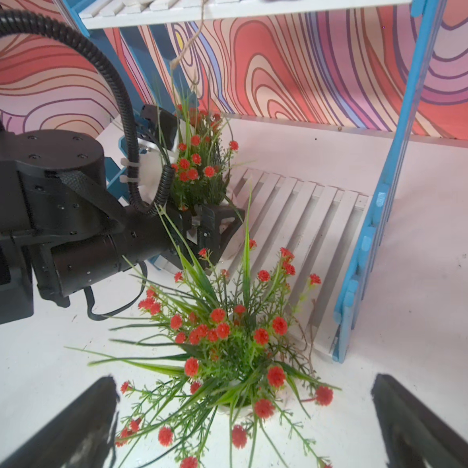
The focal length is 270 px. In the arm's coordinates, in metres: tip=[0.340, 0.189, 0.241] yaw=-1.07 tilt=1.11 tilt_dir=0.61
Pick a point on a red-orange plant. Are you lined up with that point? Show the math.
Red-orange plant: pixel (198, 165)
Spot straight below the gripper: (273, 409)
Gap right in the picture ≈ -0.074 m
Gap up in the picture ≈ 0.214 m
Picture right, in the arm's axes = (cos(yaw), sin(yaw)) = (cos(-1.07), sin(-1.07)) = (0.480, -0.877)
Picture up, in the arm's axes = (-sin(yaw), cos(yaw)) = (0.877, 0.480)
Move = gap right × picture right + gap up × picture up = -0.074 × (0.480, -0.877) + 0.214 × (0.877, 0.480) = (0.152, 0.168) m
Target = tip + move = (0.340, 0.189) + (0.152, 0.168) = (0.492, 0.357) m
Distance to move = √(0.152² + 0.168²) = 0.227 m
Lined up (within 0.02 m)? 0.227 ≥ 0.02, so no
